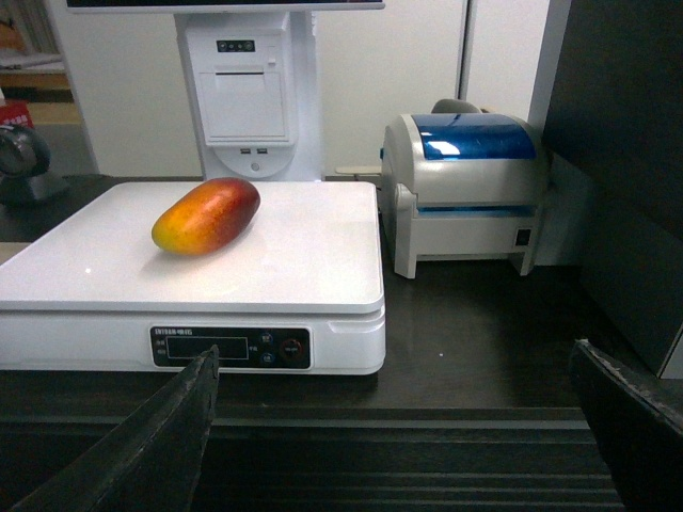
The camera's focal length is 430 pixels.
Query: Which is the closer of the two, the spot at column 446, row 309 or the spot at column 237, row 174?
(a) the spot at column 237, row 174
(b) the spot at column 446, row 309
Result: (b)
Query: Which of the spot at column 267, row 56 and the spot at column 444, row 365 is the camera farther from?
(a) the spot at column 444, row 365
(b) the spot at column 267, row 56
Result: (b)
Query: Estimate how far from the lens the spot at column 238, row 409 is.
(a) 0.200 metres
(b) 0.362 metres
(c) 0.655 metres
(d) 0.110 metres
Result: (b)
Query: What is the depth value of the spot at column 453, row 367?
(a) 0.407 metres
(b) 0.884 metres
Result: (a)
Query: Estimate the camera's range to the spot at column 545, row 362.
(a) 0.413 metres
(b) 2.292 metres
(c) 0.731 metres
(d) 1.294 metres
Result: (a)
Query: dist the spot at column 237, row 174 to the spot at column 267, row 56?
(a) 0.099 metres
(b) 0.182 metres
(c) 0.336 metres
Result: (b)
